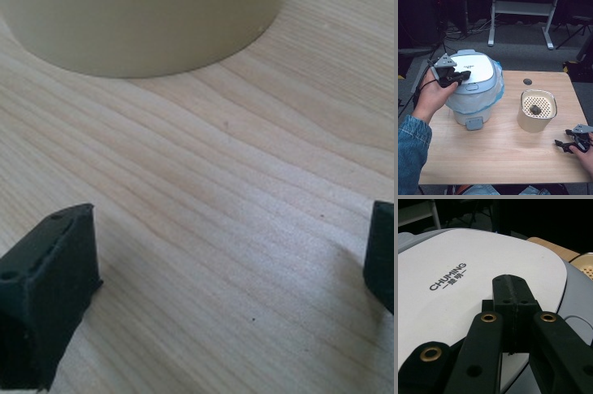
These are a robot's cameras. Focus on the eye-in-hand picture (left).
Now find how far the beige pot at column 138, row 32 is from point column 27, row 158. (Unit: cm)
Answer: About 5.9 cm, straight-line.
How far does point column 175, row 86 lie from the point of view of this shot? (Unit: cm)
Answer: Maybe 13.9 cm.
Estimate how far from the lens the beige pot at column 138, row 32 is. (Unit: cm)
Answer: It's about 12.4 cm away.
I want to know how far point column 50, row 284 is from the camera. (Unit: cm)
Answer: 6.3 cm.
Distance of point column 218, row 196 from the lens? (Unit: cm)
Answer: Close to 11.5 cm.
